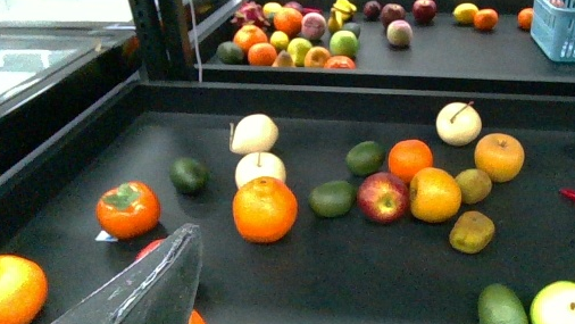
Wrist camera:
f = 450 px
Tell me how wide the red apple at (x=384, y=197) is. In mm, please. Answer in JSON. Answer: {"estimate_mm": 79}
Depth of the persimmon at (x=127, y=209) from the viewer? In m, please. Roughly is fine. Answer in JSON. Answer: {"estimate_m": 0.66}
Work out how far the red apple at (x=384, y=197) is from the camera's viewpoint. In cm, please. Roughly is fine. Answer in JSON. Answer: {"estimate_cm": 70}
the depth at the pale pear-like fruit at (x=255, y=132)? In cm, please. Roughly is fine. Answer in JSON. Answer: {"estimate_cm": 86}
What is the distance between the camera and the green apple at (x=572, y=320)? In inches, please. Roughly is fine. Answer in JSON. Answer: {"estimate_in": 20}
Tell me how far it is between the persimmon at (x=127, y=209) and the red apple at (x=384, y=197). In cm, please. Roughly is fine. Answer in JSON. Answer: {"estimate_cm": 38}
